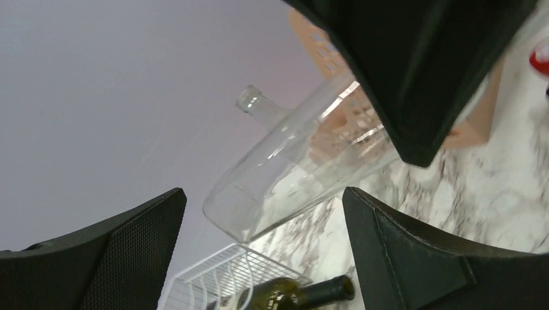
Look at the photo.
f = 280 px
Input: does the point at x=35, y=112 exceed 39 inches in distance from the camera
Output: no
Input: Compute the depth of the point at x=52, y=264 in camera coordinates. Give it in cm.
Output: 6.1
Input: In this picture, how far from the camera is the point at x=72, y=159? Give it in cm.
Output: 54.0
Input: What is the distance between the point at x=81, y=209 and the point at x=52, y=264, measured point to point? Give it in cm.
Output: 59.8
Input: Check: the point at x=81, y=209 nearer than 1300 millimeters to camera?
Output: yes
